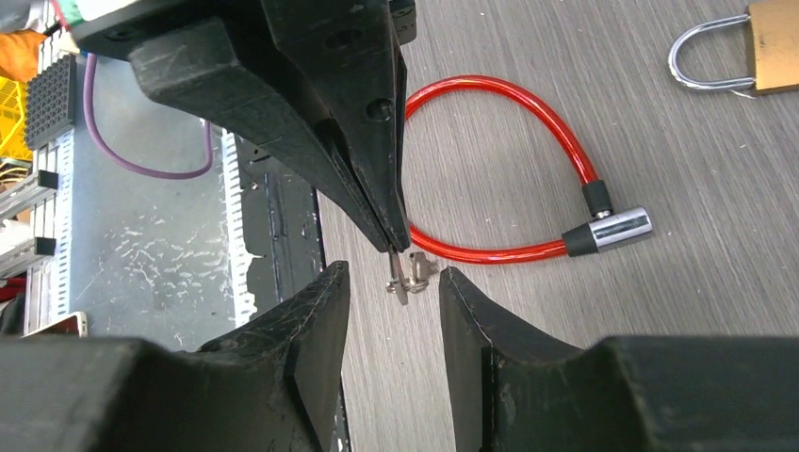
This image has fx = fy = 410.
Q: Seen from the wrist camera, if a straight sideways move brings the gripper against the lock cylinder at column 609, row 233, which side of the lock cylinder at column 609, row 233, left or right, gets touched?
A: left
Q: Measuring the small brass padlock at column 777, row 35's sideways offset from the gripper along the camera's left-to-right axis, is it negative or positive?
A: positive
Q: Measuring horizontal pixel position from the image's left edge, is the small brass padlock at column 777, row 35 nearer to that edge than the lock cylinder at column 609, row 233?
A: no
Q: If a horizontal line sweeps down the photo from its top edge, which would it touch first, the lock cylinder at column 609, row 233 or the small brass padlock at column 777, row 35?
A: the small brass padlock
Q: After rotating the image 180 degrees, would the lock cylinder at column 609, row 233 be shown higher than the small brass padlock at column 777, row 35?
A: yes
